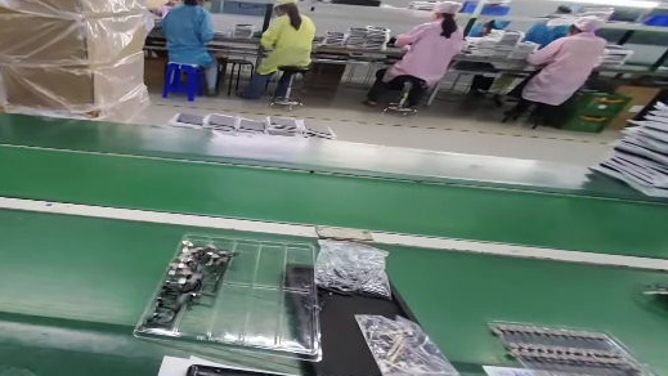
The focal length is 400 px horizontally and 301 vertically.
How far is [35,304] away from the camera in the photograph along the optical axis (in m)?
0.43

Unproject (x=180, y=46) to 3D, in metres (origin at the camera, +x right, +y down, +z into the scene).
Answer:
(-1.379, -1.735, 3.577)

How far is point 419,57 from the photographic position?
14.608 ft

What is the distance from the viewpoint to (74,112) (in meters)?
1.15

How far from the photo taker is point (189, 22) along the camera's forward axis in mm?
3342

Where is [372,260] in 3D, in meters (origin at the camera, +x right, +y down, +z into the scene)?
(0.058, 0.158, 0.699)

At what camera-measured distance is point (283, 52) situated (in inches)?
154.32

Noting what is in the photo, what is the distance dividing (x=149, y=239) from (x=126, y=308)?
7.65 inches

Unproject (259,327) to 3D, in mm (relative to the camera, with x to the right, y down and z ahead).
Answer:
(-89, 233, 487)

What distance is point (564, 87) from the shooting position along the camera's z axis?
4.91 metres

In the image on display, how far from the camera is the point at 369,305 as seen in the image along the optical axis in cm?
58.8

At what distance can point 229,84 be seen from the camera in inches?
188.17

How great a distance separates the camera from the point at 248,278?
0.57 m
